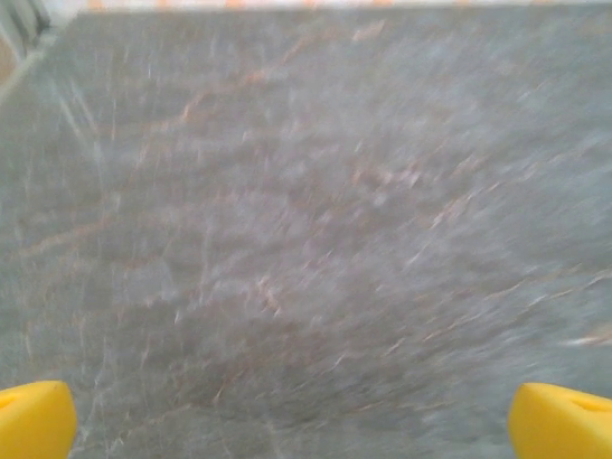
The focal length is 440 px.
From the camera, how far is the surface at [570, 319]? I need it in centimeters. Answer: 20.1
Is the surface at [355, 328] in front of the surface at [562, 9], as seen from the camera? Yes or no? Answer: yes
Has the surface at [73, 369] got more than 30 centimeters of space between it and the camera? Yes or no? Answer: no
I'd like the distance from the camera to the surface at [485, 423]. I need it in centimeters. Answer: 17.5
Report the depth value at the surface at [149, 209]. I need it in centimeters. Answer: 25.3
